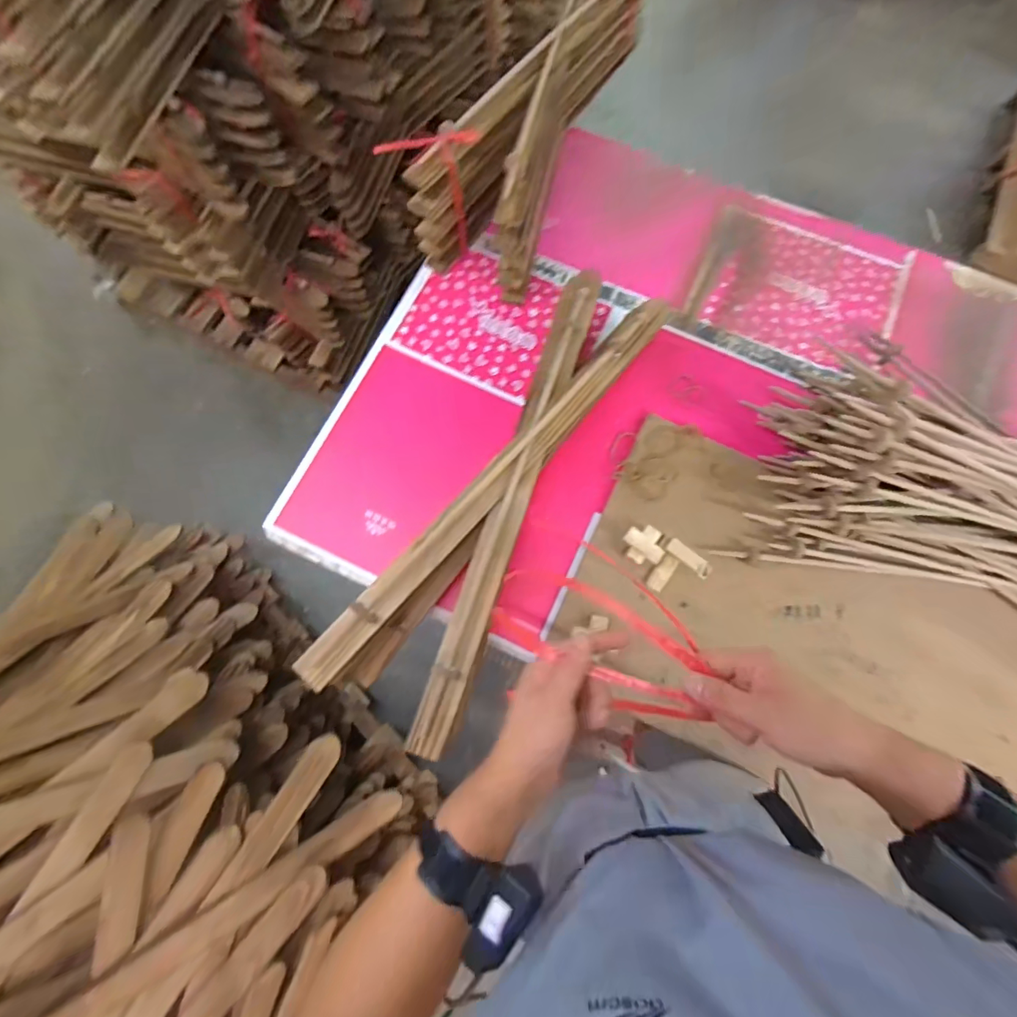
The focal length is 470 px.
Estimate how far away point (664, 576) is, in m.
0.788
